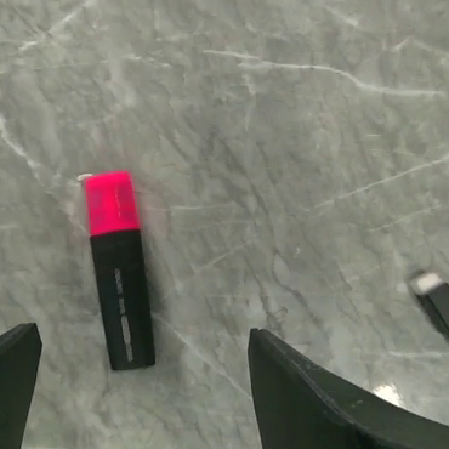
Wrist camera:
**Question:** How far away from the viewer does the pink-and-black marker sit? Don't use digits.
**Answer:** ten inches

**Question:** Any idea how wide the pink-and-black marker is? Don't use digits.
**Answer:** one inch

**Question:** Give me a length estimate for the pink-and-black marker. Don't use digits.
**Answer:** four inches

